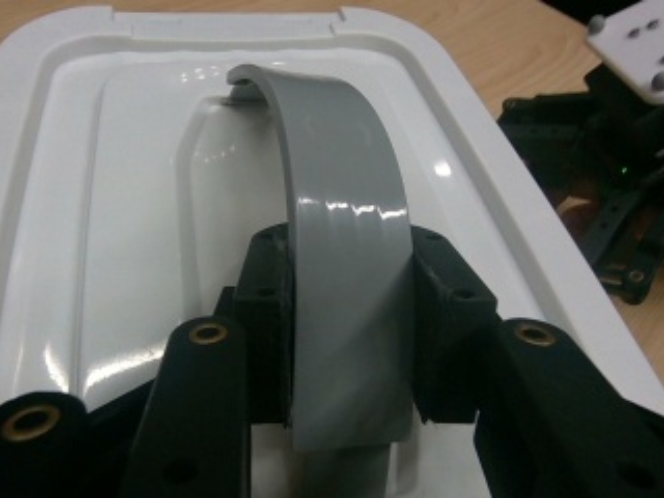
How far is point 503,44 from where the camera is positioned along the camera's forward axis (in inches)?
18.35

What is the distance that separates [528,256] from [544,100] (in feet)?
0.47

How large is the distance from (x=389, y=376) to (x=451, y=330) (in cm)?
1.9

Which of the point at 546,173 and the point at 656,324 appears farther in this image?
the point at 656,324

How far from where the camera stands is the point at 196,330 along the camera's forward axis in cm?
7.1

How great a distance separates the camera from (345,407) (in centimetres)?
8.6

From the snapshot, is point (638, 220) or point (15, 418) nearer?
point (15, 418)

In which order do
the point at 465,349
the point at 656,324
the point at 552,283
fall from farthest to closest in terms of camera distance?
the point at 656,324, the point at 552,283, the point at 465,349

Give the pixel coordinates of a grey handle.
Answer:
[345, 239]

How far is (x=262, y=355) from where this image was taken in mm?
76

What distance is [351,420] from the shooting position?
0.09 m

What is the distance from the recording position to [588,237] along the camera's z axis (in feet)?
0.72

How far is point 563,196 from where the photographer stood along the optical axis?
270 millimetres

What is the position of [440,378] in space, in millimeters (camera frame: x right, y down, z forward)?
(19, 23, 81)

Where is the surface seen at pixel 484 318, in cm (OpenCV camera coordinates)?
(2.5, 1.2, 7.7)

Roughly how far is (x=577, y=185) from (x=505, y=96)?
7.33 inches

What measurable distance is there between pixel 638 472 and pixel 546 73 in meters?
0.47

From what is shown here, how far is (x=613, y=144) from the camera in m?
0.23
